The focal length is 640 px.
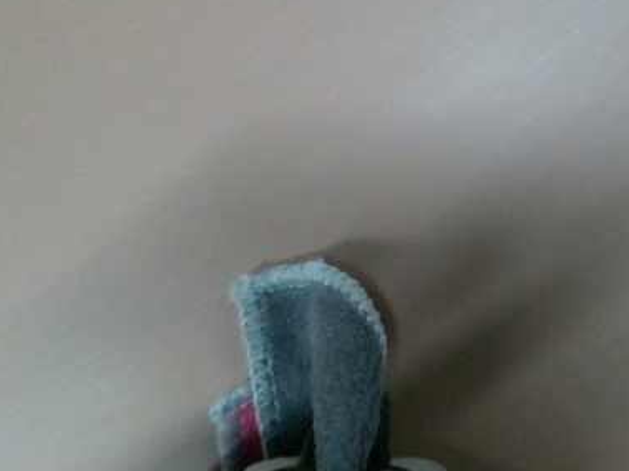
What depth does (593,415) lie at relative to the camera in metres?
0.149

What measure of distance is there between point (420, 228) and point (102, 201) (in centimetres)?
8.1

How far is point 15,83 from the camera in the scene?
0.562 feet

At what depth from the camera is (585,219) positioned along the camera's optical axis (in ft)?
0.471

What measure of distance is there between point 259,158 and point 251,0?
0.038 m

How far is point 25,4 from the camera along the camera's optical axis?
168 mm

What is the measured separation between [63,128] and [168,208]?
1.33 inches

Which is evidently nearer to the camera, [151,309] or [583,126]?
[583,126]

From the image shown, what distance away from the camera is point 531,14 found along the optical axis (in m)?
0.140

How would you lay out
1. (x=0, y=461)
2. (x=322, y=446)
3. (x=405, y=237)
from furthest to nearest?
(x=0, y=461), (x=405, y=237), (x=322, y=446)

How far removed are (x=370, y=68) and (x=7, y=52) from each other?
93 mm

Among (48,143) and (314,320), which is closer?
(314,320)

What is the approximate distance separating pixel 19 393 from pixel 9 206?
0.162 feet

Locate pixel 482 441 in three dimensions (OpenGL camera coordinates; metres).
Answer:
(0.041, -0.050, -0.156)

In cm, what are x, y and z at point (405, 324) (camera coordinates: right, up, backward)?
(2.2, -2.1, -15.7)

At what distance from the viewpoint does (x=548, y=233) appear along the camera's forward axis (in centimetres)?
14.6

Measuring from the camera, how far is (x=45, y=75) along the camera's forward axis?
16.9 cm

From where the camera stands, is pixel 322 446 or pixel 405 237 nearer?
pixel 322 446

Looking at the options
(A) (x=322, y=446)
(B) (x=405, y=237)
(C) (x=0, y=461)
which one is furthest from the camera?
(C) (x=0, y=461)

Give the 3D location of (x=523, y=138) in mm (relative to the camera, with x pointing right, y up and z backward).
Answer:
(49, 23, -144)

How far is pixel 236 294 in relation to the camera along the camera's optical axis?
0.527 ft

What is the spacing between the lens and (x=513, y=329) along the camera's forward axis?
15.1 centimetres
